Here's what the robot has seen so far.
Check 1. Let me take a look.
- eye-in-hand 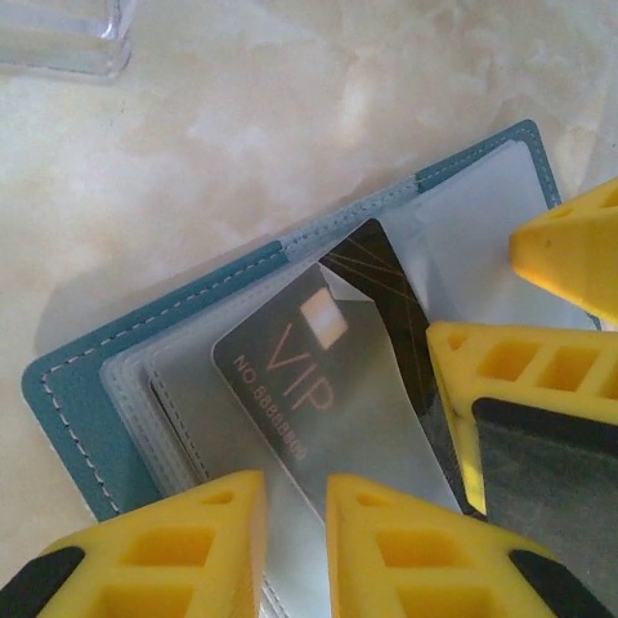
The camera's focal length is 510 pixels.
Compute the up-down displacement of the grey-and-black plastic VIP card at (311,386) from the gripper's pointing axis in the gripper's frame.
up by 1.1 cm

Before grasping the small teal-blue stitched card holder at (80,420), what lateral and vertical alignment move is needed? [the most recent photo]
left by 3.8 cm, up by 1.6 cm

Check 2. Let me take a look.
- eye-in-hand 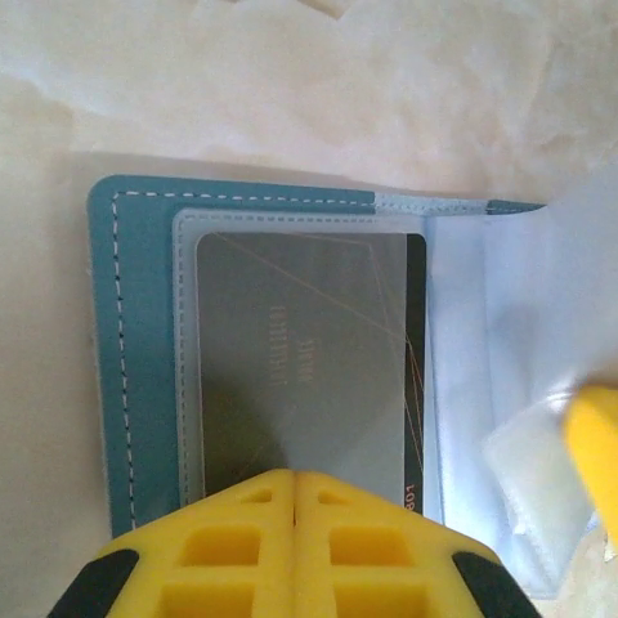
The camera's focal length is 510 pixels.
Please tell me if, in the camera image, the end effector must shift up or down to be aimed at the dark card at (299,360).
up

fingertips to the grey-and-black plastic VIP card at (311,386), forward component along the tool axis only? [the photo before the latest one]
~2.0 cm

